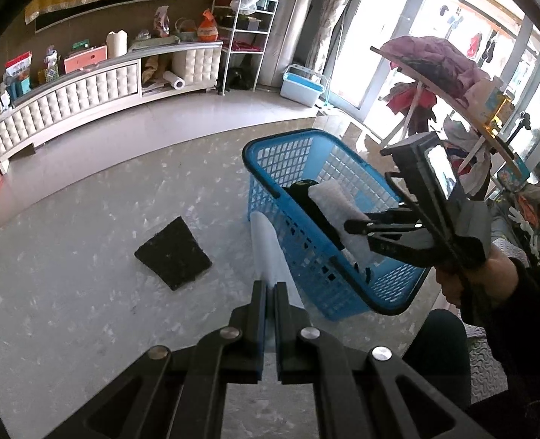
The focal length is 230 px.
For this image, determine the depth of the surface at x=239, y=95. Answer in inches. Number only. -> 60.9
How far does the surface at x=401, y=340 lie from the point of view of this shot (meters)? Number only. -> 0.285
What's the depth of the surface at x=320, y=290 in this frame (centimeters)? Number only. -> 26.5
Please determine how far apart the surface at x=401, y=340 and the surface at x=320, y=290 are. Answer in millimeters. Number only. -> 184
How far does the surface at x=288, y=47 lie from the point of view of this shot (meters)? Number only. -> 1.440
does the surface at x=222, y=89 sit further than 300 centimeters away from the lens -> No
